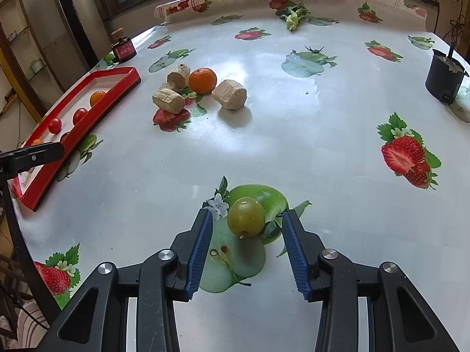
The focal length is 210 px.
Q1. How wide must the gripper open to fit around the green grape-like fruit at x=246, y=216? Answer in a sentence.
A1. The real-world width of the green grape-like fruit at x=246, y=216 is close to 2.5 cm.

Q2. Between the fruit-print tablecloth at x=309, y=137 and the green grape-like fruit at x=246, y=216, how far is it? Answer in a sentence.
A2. The Euclidean distance from the green grape-like fruit at x=246, y=216 to the fruit-print tablecloth at x=309, y=137 measures 10.1 cm.

